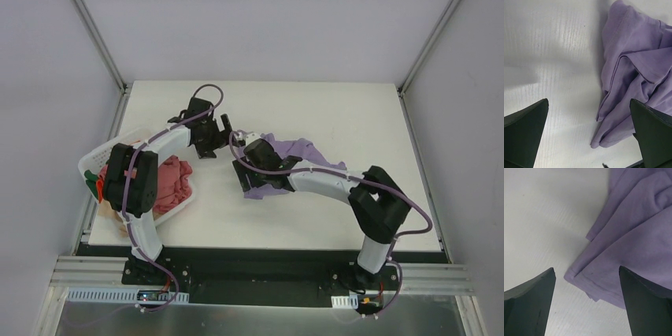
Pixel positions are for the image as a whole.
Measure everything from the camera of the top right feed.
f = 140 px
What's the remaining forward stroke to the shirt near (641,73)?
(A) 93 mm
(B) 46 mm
B
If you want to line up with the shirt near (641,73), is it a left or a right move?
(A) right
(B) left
A
